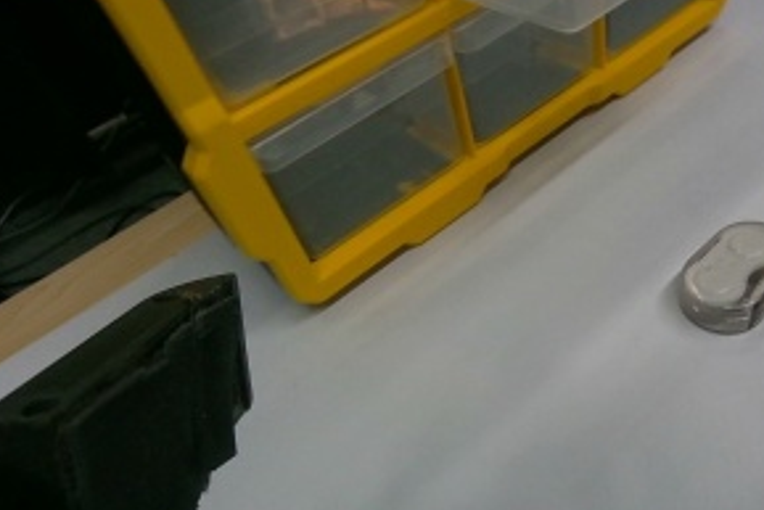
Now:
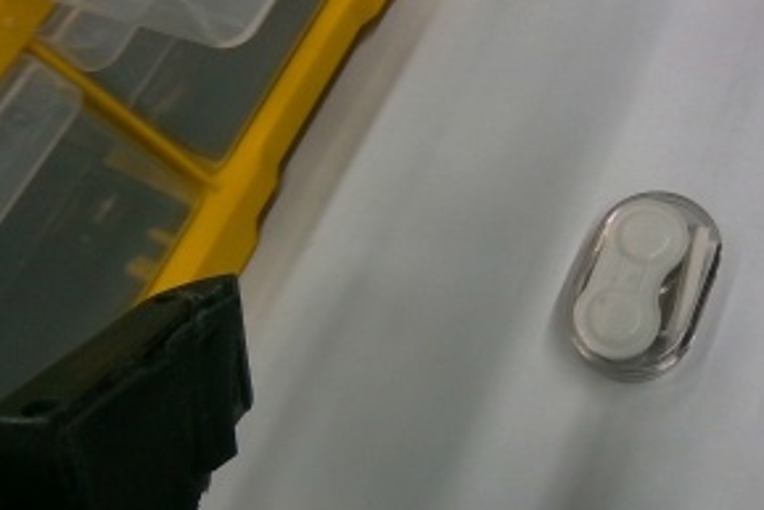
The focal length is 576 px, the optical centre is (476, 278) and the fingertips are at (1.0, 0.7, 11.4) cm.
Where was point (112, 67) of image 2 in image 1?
[473, 54]
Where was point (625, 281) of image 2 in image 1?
[727, 264]
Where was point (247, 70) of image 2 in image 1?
[532, 87]
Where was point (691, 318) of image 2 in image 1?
[761, 295]
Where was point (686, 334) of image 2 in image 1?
[755, 305]
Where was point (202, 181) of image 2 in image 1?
[468, 148]
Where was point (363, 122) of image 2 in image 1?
[573, 156]
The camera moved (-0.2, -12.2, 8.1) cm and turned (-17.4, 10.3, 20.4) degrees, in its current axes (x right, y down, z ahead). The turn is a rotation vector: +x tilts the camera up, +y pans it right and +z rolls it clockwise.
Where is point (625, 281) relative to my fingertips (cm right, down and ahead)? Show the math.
In image 1: (727, 264)
Lens distortion: small
With the camera's turn undone = (727, 264) rotated by (17.4, -10.3, -20.4) degrees = (575, 19)
Disparity in y = 19 - 281 = -262 px
Pixels from centre = 19 - 278 = -259 px
Depth = (focal length * move down - pixels from centre * move ahead) / disparity = (576 * (-12.2) - (-259) * 8.1) / (-262) = (-7027.2 - (-2097.9)) / (-262) = -4929.3 / (-262) = 18.8 cm
Right of the camera = (x - centre x) * depth / focal length = (625 - 476) * 18.8 / 576 = 4.9 cm
Down from the camera = (y - centre y) * depth / focal length = (281 - 278) * 18.8 / 576 = 0.1 cm
From the fingertips = (right, down, depth) - fingertips = (4.9, 0.1, 18.8) - (1.0, 0.7, 11.4) = (3.9, -0.6, 7.4) cm
Between the fingers? no
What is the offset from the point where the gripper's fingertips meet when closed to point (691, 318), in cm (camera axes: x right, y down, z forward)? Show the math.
In image 1: (761, 295)
Lens distortion: small
With the camera's turn undone = (761, 295) rotated by (17.4, -10.3, -20.4) degrees = (613, 40)
Disparity in y = 40 - 318 = -278 px
Pixels from centre = 40 - 278 = -238 px
Depth = (focal length * move down - pixels from centre * move ahead) / disparity = (576 * (-12.2) - (-238) * 8.1) / (-278) = (-7027.2 - (-1927.8)) / (-278) = -5099.4 / (-278) = 18.3 cm
Right of the camera = (x - centre x) * depth / focal length = (691 - 476) * 18.3 / 576 = 6.8 cm
Down from the camera = (y - centre y) * depth / focal length = (318 - 278) * 18.3 / 576 = 1.3 cm
From the fingertips = (right, down, depth) - fingertips = (6.8, 1.3, 18.3) - (1.0, 0.7, 11.4) = (5.8, 0.6, 6.9) cm
Between the fingers? no
